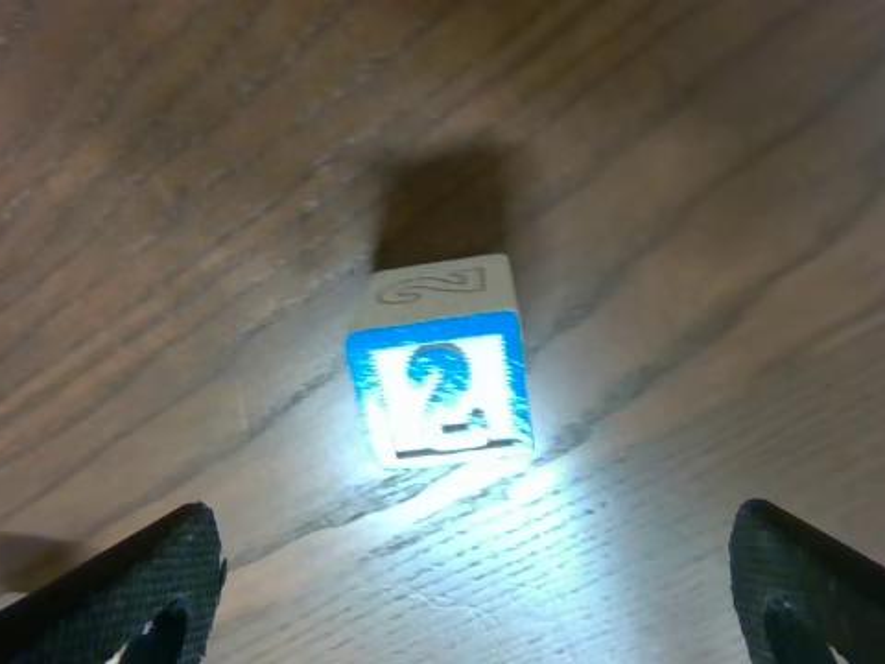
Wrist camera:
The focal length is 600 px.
Question: Would you say the end effector should go up or down, in its camera view, to point directly at the block?
1) down 2) up
Answer: 2) up

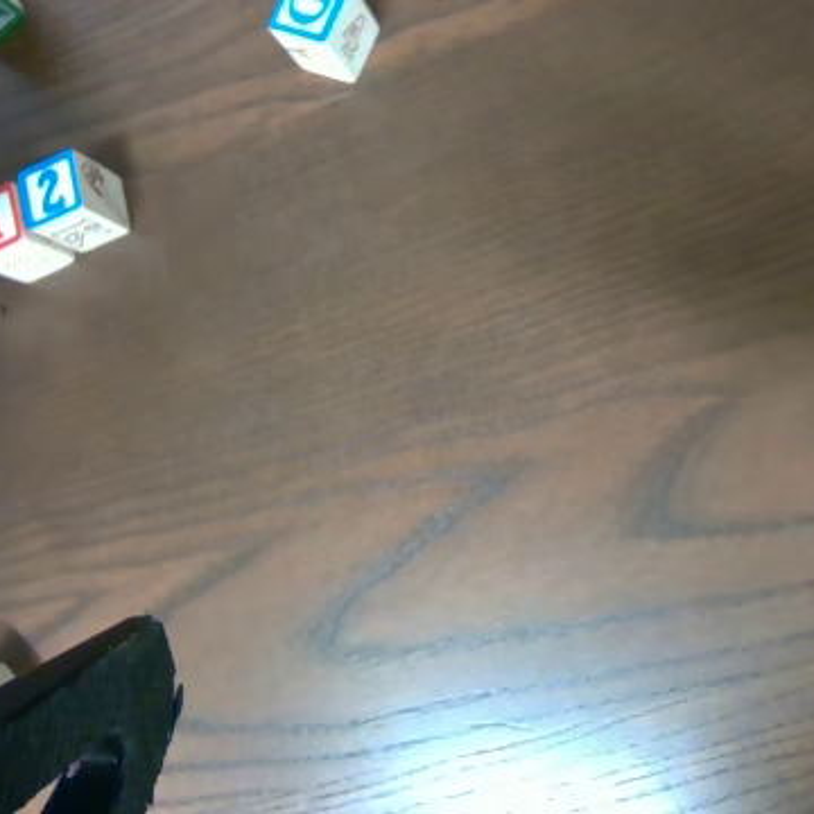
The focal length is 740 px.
Question: Would you say the end effector should go up or down, in its camera view, to point directly at the block seen at column 75, row 204?
1) down 2) up
Answer: 2) up

